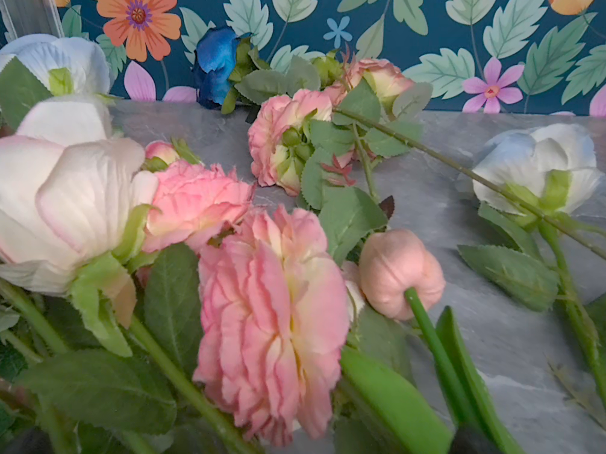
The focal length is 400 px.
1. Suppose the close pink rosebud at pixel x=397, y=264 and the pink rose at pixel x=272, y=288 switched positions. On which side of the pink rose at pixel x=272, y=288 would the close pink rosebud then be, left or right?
Left
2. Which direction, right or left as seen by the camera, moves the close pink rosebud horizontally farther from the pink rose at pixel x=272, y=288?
Right
